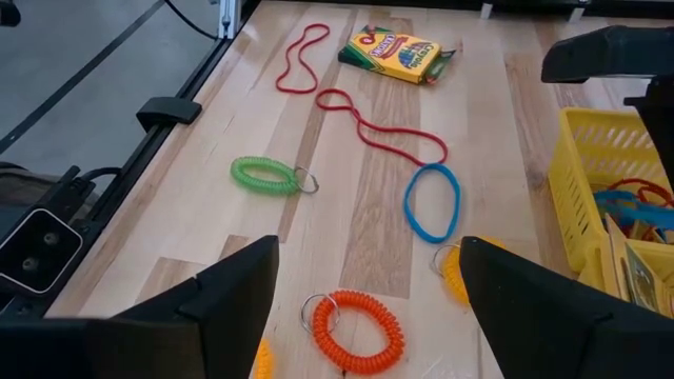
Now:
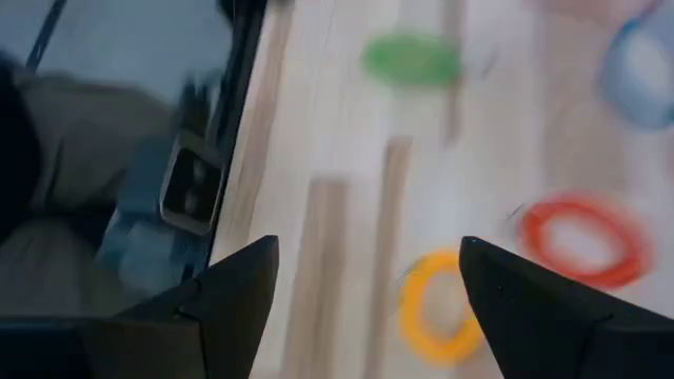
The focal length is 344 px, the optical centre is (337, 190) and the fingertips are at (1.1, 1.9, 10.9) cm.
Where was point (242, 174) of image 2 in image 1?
[102, 250]
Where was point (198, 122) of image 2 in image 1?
[72, 199]
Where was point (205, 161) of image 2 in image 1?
[63, 226]
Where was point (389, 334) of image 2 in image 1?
out of view
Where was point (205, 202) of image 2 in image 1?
[50, 266]
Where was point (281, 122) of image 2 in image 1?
[151, 211]
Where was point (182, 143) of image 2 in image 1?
[42, 206]
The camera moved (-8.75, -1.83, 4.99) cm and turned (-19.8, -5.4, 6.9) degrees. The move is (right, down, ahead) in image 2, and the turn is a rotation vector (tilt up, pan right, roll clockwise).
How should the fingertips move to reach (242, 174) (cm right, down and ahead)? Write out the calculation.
Same point in image 1: (102, 250)
Lens distortion: small
Without the rotation = (102, 250) rotated by (19.8, 5.4, -6.9) degrees = (151, 154)
Disparity in x = 151 − 242 = -91 px
Pixels from centre = 151 − 337 = -186 px
Depth = (focal length × move right − pixels from centre × move ahead) / disparity = (344 × (-8.75) − (-186) × 4.99) / (-91) = (-3010 − (-928.14)) / (-91) = -2081.86 / (-91) = 22.9 cm
Right of the camera = (x − centre x) × depth / focal length = (242 − 337) × 22.9 / 344 = -6.3 cm
Down from the camera = (y − centre y) × depth / focal length = (174 − 190) × 22.9 / 344 = -1.1 cm
Offset = (right, down, depth) − fingertips = (-6.3, -1.1, 22.9) − (1.1, 1.9, 10.9) = (-7.4, -3.0, 12.0) cm
Between the fingers? no
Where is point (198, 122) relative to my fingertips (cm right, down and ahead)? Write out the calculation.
Same point in image 1: (72, 199)
Lens distortion: small
Without the rotation = (72, 199) rotated by (19.8, 5.4, -6.9) degrees = (108, 110)
Disparity in x = 108 − 198 = -90 px
Pixels from centre = 108 − 337 = -229 px
Depth = (focal length × move right − pixels from centre × move ahead) / disparity = (344 × (-8.75) − (-229) × 4.99) / (-90) = (-3010 − (-1142.71)) / (-90) = -1867.29 / (-90) = 20.7 cm
Right of the camera = (x − centre x) × depth / focal length = (198 − 337) × 20.7 / 344 = -8.4 cm
Down from the camera = (y − centre y) × depth / focal length = (122 − 190) × 20.7 / 344 = -4.1 cm
Offset = (right, down, depth) − fingertips = (-8.4, -4.1, 20.7) − (1.1, 1.9, 10.9) = (-9.5, -6.0, 9.8) cm
Between the fingers? no
